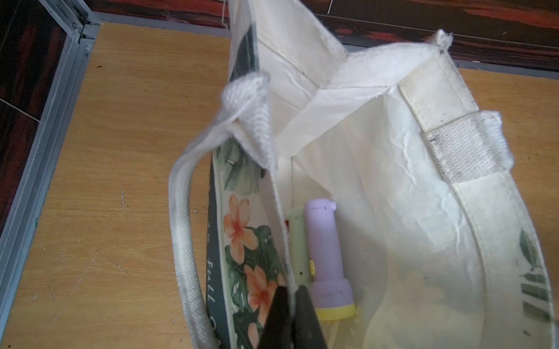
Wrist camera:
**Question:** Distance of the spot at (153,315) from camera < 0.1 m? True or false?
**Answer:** false

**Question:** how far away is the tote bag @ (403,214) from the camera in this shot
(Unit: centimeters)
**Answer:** 17.4 cm

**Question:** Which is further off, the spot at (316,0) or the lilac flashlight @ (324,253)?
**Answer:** the spot at (316,0)

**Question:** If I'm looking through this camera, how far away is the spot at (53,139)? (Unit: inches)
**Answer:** 13.9 in

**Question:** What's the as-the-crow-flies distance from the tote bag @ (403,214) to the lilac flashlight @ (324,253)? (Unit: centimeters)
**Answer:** 9.2 cm

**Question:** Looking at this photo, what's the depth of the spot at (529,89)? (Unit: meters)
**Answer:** 0.466 m

